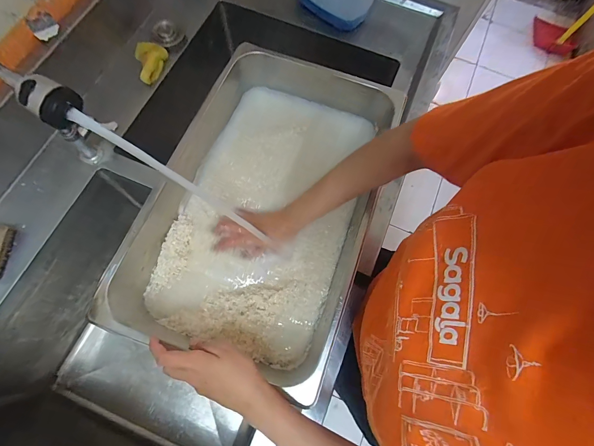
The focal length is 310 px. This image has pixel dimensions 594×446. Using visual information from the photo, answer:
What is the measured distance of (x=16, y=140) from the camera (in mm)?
627

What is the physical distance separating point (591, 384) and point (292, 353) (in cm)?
37.1

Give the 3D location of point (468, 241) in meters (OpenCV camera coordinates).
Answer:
(0.137, 0.015, 0.245)

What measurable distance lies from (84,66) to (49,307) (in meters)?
0.575

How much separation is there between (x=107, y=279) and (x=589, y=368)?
497mm

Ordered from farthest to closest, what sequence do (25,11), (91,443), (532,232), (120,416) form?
(120,416), (91,443), (25,11), (532,232)

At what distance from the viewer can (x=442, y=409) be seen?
219mm

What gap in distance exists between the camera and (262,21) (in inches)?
31.82

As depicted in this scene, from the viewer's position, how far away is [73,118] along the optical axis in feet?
1.186

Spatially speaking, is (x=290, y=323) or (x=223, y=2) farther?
(x=223, y=2)

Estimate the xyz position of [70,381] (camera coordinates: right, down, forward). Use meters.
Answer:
(-0.557, 0.389, 0.754)

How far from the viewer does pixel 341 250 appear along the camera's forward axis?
536 millimetres

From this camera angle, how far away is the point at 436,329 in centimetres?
24.6

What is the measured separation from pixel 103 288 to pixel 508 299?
462 millimetres

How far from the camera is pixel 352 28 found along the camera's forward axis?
2.534 feet

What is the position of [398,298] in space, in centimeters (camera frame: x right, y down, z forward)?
(9.4, 7.0, 28.5)

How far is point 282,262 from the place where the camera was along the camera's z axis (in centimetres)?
52.5

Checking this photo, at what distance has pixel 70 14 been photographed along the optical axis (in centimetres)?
60.3

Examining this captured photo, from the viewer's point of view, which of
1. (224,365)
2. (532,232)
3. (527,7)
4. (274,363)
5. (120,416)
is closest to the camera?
(532,232)

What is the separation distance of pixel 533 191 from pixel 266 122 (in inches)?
19.31

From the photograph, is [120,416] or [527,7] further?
[527,7]

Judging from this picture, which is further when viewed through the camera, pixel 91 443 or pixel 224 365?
pixel 91 443

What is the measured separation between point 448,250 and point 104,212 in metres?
0.758
